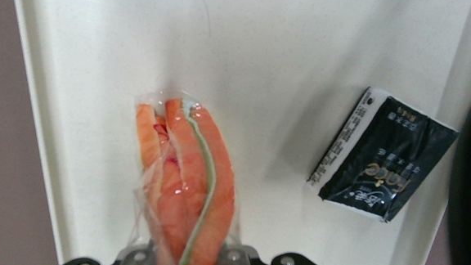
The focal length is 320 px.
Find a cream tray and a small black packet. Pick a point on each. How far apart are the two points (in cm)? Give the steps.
Cream tray: at (275, 46), depth ≈ 18.0 cm
Small black packet: at (379, 168), depth ≈ 18.1 cm
Difference across the image ≈ 9.3 cm
Depth difference = 18.1 − 18.0 = 0.1 cm
Distance = √(difference across the image² + depth difference²) = √(9.3² + 0.1²) = 9.3 cm
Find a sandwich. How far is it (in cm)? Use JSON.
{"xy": [185, 194], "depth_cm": 12.9}
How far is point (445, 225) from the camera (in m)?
0.237
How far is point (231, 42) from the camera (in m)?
0.178
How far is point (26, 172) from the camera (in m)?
0.198
